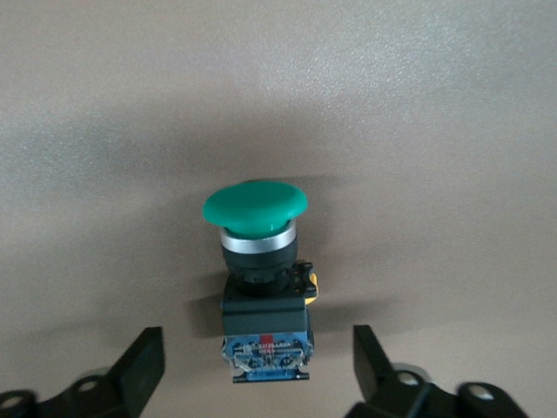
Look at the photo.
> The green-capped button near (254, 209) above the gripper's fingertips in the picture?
Yes.
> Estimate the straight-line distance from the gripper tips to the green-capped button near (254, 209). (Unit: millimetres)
~75 mm.
